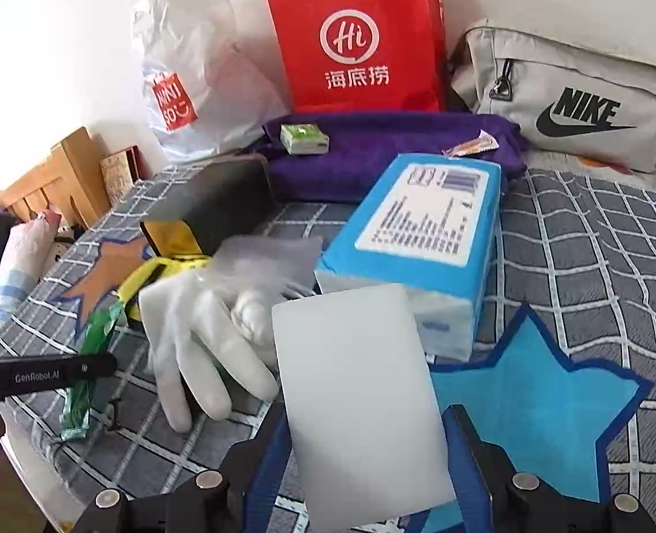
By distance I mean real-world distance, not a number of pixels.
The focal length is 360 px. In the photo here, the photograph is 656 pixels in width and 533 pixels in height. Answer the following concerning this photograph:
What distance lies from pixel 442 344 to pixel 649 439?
0.139 metres

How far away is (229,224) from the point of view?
12.69 inches

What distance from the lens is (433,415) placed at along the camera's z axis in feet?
0.327

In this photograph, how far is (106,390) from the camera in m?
0.232

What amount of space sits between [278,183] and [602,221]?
1.081 ft

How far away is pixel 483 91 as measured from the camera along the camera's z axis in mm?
421

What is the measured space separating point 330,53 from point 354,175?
0.858 feet

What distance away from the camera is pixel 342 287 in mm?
196

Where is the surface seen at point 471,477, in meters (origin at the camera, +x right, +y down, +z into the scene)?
(0.034, 0.050, 0.069)

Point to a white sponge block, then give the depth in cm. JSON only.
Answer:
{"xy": [349, 356], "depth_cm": 11.2}

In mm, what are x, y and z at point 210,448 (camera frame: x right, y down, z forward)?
(-72, 104, 182)

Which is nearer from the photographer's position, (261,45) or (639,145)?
(639,145)

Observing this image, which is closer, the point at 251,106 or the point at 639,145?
the point at 639,145

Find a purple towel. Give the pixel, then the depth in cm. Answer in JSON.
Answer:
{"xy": [372, 159], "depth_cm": 41.7}

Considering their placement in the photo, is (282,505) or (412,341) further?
(282,505)

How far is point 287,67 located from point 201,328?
0.455m

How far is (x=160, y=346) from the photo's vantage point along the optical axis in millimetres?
219

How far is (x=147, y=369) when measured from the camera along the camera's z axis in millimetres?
240

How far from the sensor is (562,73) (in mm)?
334

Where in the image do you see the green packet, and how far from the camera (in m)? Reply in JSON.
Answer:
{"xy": [86, 390], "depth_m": 0.208}

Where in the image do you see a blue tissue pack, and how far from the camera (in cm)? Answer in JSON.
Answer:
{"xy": [418, 240], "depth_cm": 19.5}
